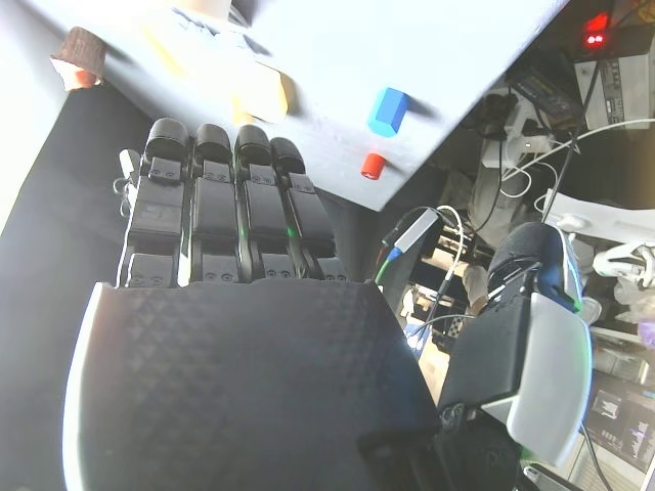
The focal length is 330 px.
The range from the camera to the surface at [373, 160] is 530 mm.
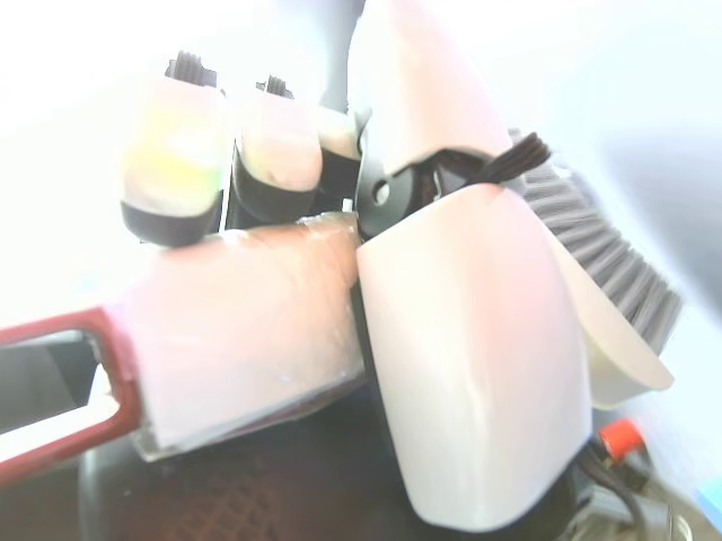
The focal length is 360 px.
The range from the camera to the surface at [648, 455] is 367 mm.
